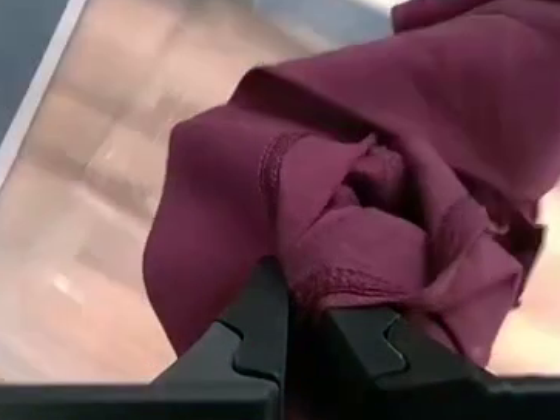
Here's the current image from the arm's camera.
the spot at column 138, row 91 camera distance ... 28.1 cm
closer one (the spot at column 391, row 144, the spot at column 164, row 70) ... The spot at column 391, row 144
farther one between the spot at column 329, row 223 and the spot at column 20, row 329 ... The spot at column 20, row 329
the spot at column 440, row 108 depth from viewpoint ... 13.0 cm
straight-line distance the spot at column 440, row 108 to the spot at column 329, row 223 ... 5.1 cm
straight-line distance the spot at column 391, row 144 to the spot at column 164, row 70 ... 19.4 cm
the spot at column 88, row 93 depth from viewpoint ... 28.2 cm
